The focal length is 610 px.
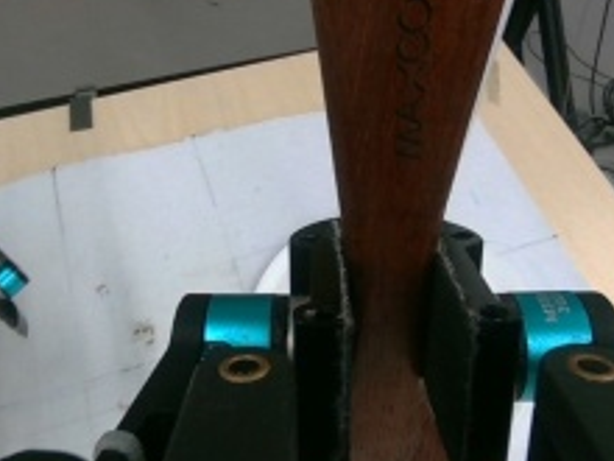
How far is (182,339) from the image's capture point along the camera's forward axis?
0.083 m

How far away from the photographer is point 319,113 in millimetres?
569

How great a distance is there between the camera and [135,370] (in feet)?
1.398

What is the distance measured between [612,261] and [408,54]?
1.615 ft

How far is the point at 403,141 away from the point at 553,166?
1.735ft

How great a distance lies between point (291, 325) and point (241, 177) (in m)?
0.448

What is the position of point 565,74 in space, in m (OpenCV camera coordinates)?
(0.596, -0.360, 1.395)

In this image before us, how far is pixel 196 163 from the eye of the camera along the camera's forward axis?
20.93 inches

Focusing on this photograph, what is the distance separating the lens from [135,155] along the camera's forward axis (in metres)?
0.536

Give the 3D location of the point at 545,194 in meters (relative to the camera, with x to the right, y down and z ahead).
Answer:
(0.213, -0.032, 0.538)

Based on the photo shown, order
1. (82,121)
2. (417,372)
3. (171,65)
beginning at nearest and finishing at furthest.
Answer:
(417,372), (82,121), (171,65)

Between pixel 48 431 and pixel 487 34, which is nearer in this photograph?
pixel 487 34

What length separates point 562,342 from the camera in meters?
0.077

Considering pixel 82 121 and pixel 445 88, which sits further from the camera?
pixel 82 121

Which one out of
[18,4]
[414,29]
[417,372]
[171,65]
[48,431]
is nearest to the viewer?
[414,29]

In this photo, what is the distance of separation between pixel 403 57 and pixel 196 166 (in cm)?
47.4

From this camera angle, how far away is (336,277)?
87mm

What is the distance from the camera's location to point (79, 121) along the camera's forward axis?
581mm

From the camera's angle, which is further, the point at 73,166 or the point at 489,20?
the point at 73,166

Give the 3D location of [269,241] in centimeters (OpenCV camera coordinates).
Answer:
(-3.0, 0.9, 48.8)

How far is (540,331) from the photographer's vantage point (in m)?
0.078

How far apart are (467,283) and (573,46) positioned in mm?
1760
